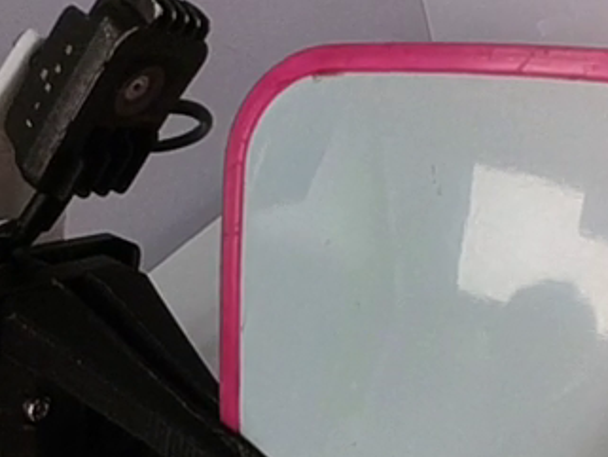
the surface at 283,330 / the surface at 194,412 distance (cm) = 3.3
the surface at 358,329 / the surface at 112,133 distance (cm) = 8.1
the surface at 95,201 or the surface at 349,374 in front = surface at 349,374
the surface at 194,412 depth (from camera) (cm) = 15.2
